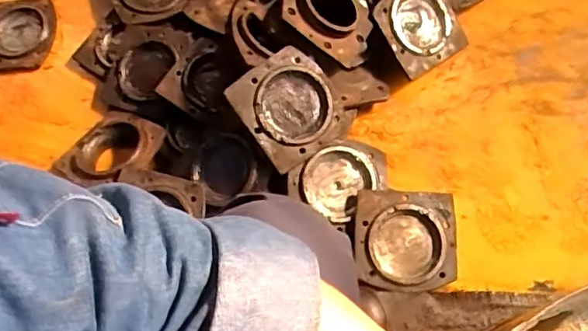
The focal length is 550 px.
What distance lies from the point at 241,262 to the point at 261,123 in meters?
0.593

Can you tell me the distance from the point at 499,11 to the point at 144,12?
775 millimetres

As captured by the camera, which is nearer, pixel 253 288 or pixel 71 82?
pixel 253 288

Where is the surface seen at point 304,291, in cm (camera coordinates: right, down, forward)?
(0.5, 6.7, 29.0)

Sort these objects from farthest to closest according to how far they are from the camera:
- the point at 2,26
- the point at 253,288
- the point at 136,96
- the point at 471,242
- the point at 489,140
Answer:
the point at 2,26 → the point at 136,96 → the point at 489,140 → the point at 471,242 → the point at 253,288

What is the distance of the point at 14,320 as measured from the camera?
0.661 feet

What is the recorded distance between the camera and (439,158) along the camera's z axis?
3.064 ft

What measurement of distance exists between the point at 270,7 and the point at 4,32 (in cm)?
72.2

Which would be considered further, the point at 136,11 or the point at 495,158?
the point at 136,11

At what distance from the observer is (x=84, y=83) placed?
1169 mm

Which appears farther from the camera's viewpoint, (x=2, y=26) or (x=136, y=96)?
(x=2, y=26)

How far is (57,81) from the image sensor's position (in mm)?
1204

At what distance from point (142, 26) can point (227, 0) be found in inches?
7.66

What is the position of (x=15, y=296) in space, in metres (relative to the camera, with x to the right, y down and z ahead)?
(-0.100, 0.047, 0.197)

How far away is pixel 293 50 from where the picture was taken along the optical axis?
910 mm

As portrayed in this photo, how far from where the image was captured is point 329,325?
294 millimetres

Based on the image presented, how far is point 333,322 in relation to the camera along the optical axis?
299 mm

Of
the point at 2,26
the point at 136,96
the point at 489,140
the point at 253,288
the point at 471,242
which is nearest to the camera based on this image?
the point at 253,288

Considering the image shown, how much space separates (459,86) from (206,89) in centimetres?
46.2

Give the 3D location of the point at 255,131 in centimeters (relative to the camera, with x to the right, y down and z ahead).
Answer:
(-6.0, -5.2, 85.3)

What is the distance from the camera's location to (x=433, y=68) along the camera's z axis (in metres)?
1.007

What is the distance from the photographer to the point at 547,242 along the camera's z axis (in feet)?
2.790

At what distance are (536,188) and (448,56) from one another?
0.956 ft
